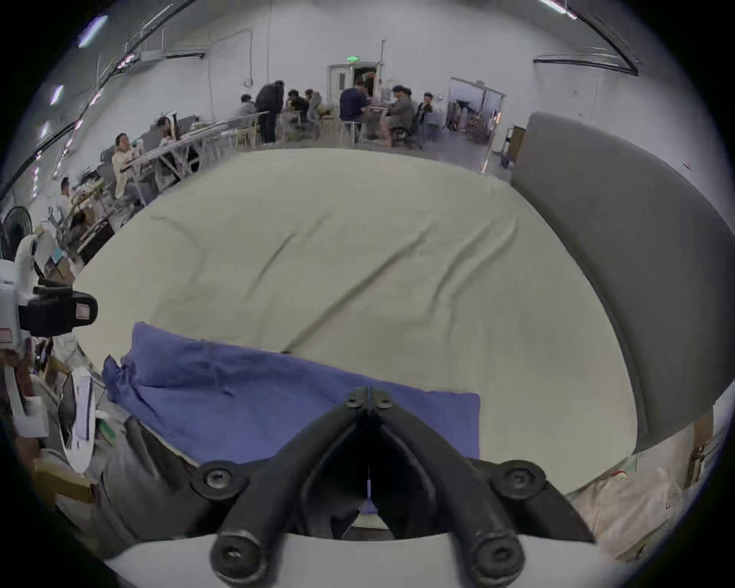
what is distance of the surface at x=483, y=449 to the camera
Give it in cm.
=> 21.2 cm
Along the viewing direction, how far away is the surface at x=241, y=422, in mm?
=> 213 mm
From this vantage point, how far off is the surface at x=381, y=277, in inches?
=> 15.8 in
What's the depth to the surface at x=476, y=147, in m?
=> 5.073 m
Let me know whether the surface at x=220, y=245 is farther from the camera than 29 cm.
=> yes
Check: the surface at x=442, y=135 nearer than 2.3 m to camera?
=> no
